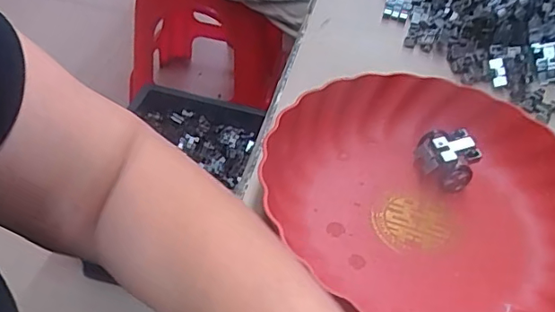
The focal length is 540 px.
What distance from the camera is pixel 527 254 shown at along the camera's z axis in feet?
1.327

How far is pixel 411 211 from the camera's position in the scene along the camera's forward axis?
423 mm

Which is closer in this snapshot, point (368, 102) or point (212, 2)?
point (368, 102)

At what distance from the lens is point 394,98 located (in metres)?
0.484

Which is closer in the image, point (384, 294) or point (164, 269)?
point (164, 269)

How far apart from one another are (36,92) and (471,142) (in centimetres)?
33.3

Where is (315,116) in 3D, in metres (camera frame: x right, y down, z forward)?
(0.032, -0.034, 0.457)

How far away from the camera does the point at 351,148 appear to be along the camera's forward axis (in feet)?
1.535

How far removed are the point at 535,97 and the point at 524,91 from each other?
0.025 meters

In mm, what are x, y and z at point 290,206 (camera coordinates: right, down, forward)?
(10, 39, 407)

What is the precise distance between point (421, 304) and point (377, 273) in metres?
0.038

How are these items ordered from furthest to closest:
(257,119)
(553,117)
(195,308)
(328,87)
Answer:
1. (257,119)
2. (553,117)
3. (328,87)
4. (195,308)

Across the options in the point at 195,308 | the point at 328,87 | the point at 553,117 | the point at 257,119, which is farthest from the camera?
the point at 257,119

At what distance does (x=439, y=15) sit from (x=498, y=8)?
0.067 meters

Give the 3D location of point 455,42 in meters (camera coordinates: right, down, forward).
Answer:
(0.196, -0.125, 0.599)

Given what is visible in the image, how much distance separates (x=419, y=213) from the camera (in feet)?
1.390

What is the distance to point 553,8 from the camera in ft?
1.917

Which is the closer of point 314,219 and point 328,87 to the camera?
point 314,219

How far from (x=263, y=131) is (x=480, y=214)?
0.200 m

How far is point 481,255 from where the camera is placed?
1.312ft

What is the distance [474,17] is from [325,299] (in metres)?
0.461

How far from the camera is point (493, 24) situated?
0.594 meters

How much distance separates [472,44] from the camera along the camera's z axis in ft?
1.956
